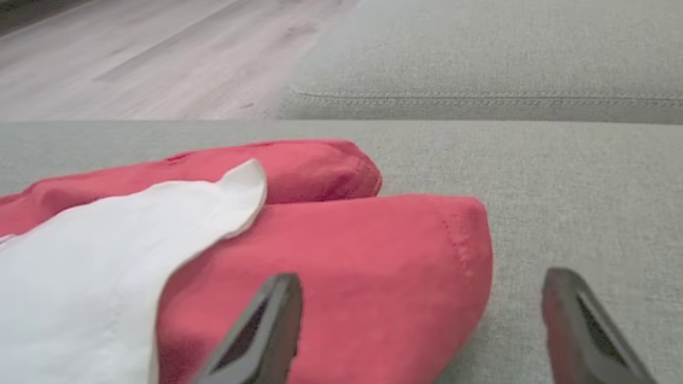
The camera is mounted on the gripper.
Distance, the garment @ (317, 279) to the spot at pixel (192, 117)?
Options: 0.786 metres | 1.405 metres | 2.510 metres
1.405 metres
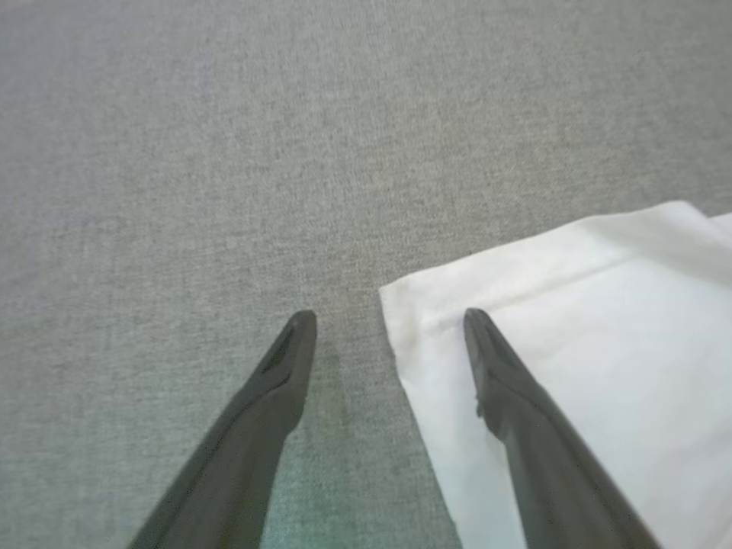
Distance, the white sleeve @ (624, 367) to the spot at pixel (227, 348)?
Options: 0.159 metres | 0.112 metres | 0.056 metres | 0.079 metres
0.112 metres
